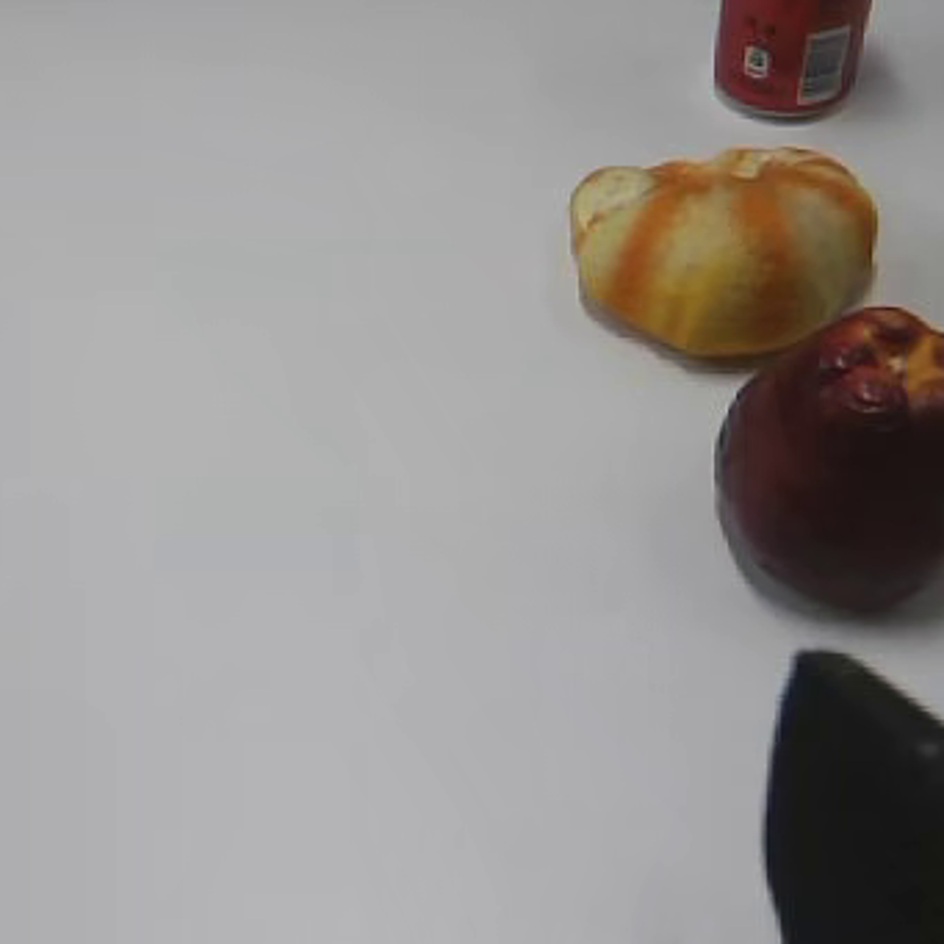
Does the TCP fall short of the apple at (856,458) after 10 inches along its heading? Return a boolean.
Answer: False
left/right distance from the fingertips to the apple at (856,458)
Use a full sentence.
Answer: The side-to-side move that centers the gripper on the apple at (856,458) is 5.1 inches to the right.
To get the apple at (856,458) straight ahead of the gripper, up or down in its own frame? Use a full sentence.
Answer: In the gripper frame, pointing straight at the apple at (856,458) requires the gripper to move down.
